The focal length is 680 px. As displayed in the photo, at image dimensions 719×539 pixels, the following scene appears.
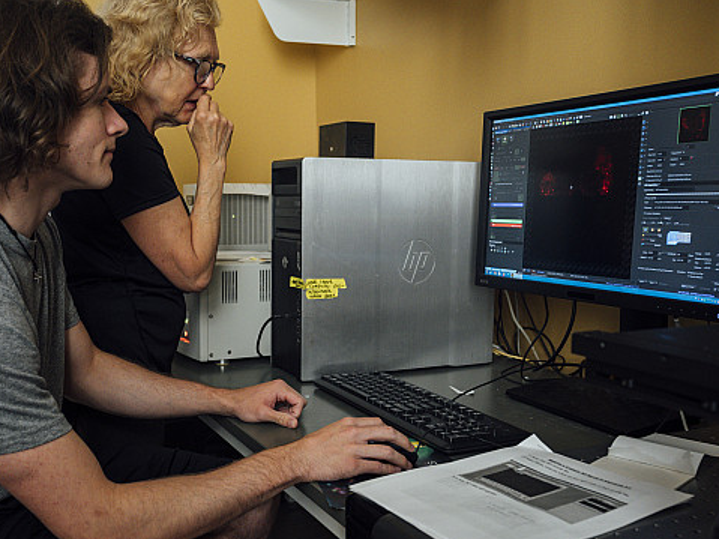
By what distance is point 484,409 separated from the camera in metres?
1.14

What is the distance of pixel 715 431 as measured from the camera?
1012mm

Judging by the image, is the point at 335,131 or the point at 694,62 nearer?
the point at 694,62

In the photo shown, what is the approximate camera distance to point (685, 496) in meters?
0.74

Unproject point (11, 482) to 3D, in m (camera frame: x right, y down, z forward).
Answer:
(-0.40, 0.25, 0.76)

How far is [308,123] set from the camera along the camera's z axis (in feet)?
7.79

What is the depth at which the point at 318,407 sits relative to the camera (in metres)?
1.15

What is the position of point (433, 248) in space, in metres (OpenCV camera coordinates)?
(0.15, -0.04, 1.39)

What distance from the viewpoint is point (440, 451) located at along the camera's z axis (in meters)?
0.91

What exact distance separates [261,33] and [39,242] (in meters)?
1.43

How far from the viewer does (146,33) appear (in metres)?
1.33

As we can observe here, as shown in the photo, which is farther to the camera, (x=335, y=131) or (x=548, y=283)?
(x=335, y=131)

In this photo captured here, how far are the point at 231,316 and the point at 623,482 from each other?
903 millimetres

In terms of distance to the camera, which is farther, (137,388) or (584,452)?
(137,388)

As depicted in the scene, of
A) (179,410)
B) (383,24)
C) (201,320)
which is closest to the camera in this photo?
(179,410)

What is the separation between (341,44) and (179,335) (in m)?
1.23

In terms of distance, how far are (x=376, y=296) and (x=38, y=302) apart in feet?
2.04

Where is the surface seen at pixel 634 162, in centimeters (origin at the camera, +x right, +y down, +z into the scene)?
(43, -17, 110)

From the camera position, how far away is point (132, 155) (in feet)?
3.96

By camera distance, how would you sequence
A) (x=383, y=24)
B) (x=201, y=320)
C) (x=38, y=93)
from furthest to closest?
1. (x=383, y=24)
2. (x=201, y=320)
3. (x=38, y=93)

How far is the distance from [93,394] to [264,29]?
1.49 m

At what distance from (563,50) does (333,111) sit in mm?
984

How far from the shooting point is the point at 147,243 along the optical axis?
124cm
